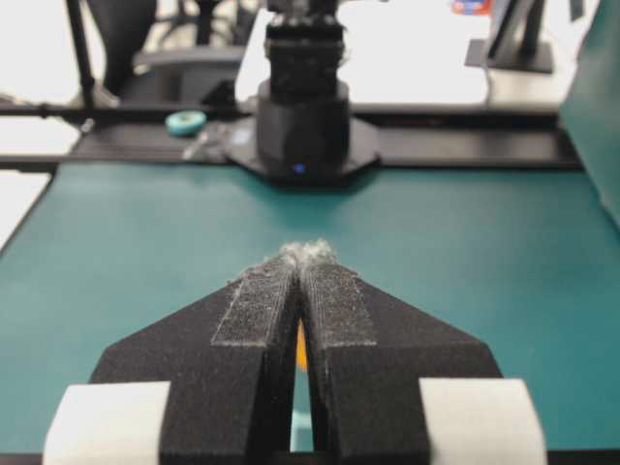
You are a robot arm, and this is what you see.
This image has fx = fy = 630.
**Question:** Does the gap between the lens and pixel (424, 141) exceed 100 cm? (yes/no)
**Answer:** No.

**Question:** Looking at this photo, would you say pixel (426, 35) is nearer to the camera than pixel (570, 237)? (yes/no)
**Answer:** No.

**Question:** Out of pixel (470, 175) and pixel (118, 221), which is closer in? Reply in plain English.
**Answer:** Depth-wise, of pixel (470, 175) and pixel (118, 221), the nearer is pixel (118, 221).

**Question:** What distance is pixel (472, 157) from the camera at? Round it. Reply in plain English.
**Answer:** The depth of pixel (472, 157) is 73 cm.

